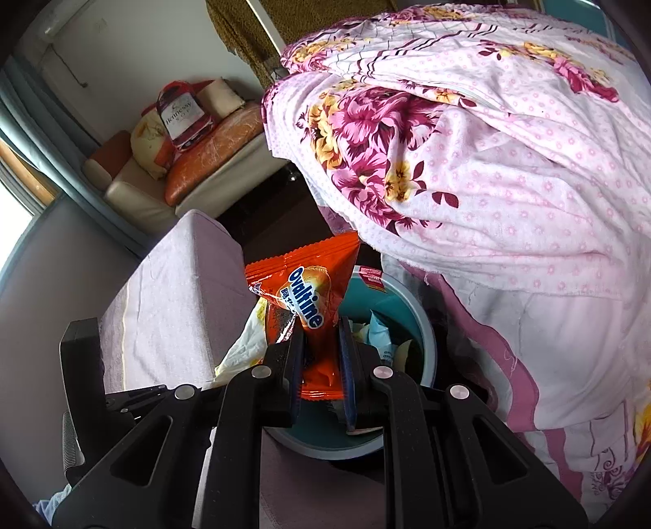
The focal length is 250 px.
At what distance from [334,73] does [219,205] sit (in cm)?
90.3

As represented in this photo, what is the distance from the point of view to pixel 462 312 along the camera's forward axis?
0.736 feet

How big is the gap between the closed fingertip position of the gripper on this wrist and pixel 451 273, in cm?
12.4

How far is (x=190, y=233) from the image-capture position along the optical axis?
45.1cm

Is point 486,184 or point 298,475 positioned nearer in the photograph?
point 486,184

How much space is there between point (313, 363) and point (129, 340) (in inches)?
18.67

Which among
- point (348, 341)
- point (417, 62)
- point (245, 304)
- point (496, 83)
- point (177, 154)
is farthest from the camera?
point (177, 154)

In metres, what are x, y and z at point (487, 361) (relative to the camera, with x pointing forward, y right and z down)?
(0.252, 0.212, 0.126)

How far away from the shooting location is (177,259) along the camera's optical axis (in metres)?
0.422

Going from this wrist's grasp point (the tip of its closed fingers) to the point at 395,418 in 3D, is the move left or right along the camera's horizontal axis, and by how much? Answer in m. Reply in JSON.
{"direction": "right", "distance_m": 0.018}

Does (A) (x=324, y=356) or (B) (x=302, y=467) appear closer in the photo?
(A) (x=324, y=356)

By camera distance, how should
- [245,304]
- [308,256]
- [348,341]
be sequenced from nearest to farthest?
[348,341] → [308,256] → [245,304]

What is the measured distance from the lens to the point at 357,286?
32.9cm

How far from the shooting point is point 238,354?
199 mm

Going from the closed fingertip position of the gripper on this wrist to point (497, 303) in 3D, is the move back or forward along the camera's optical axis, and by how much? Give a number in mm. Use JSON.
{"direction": "forward", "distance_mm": 32}

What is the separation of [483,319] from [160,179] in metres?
1.543

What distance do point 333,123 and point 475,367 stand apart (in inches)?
16.65

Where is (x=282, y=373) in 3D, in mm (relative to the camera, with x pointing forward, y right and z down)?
(79, -13, 38)

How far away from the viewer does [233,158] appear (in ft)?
3.290

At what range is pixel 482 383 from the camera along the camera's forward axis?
0.332m

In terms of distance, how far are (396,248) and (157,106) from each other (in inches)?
63.92

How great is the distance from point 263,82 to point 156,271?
1.403 meters

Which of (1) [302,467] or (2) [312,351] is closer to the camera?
(2) [312,351]

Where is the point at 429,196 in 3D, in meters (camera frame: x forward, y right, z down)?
(0.164, 0.078, -0.048)

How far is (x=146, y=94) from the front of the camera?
1.049m

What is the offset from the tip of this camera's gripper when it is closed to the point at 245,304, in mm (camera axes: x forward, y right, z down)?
(296, -135, 38)

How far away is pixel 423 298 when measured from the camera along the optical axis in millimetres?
323
